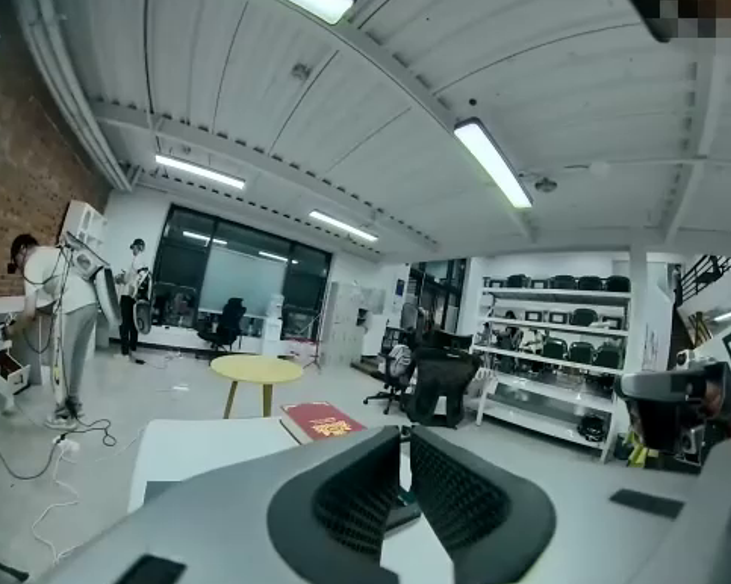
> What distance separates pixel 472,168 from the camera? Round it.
Pixel 472,168 sits about 204 cm away.
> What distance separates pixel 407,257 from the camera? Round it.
Pixel 407,257 sits about 502 cm away.
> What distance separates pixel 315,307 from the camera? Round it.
Pixel 315,307 sits about 513 cm away.
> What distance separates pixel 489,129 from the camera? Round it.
Pixel 489,129 sits about 160 cm away.
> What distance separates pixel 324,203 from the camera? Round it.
Pixel 324,203 sits about 385 cm away.
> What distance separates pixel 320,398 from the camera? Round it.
Pixel 320,398 sits about 291 cm away.
